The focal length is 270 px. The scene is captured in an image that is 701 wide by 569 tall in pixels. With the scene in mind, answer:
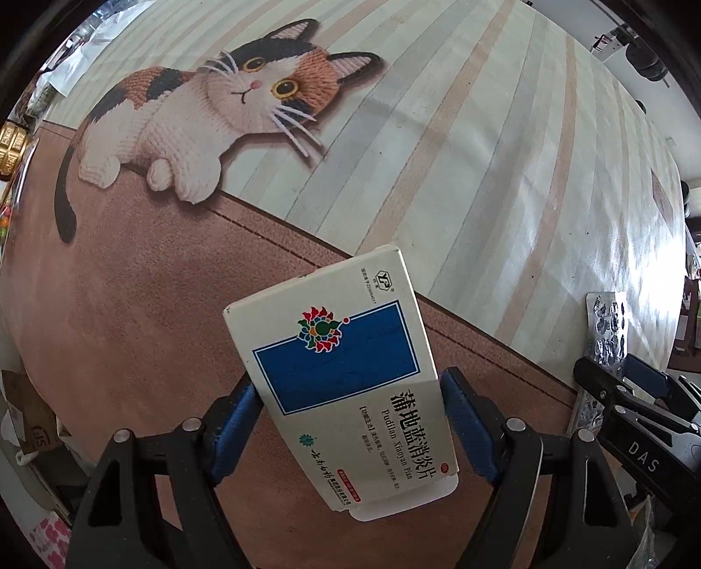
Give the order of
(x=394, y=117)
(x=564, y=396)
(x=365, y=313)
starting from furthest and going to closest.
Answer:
(x=564, y=396) > (x=394, y=117) > (x=365, y=313)

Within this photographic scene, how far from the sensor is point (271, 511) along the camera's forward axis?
0.566ft

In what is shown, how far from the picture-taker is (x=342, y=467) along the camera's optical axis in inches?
4.20

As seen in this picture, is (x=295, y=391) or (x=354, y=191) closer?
(x=295, y=391)

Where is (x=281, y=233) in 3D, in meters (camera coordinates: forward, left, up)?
(0.148, 0.040, 0.036)

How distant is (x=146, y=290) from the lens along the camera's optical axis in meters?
0.15

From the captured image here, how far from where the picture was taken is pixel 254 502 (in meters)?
0.17

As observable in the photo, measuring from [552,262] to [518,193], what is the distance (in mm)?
57

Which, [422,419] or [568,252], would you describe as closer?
[422,419]

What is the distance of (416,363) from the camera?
10.2cm

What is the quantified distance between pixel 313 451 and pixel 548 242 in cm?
19.9

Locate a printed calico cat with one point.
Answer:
(210, 114)

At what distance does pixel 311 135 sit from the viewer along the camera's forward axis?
0.14 meters

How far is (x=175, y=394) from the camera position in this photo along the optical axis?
157 millimetres

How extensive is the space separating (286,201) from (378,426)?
0.422ft

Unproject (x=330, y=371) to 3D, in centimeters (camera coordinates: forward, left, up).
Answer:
(10.0, 0.8, -2.9)

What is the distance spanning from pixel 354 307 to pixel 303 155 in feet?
0.34

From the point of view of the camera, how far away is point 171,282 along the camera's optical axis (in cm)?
15.0
